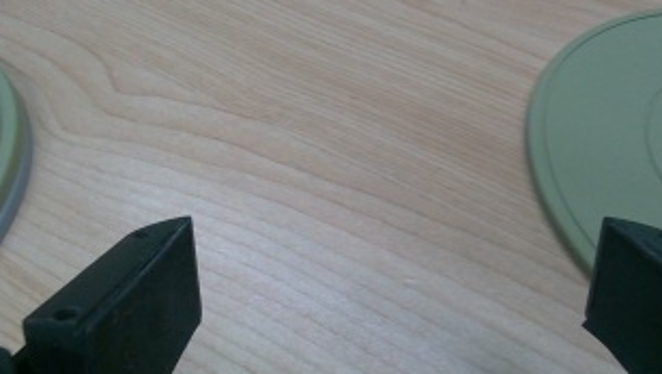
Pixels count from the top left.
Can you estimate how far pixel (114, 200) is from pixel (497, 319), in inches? 5.2
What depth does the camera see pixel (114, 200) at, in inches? 6.5
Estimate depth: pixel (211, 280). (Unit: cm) 14.5
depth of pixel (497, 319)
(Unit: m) 0.131
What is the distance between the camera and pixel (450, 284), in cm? 13.8
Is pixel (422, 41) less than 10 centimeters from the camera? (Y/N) N
